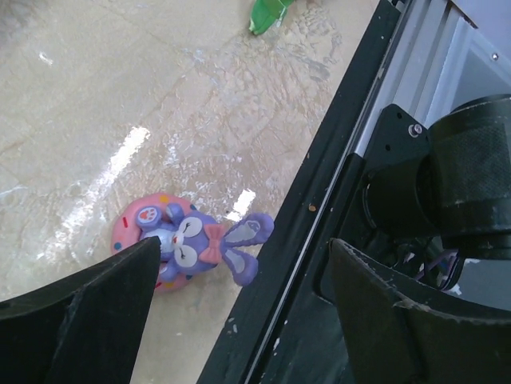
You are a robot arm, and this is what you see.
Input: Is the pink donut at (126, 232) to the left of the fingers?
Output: yes
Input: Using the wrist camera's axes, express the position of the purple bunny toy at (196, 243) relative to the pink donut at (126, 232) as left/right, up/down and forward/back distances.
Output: 1.8 inches to the right, then 0.2 inches down, then 0.5 inches back
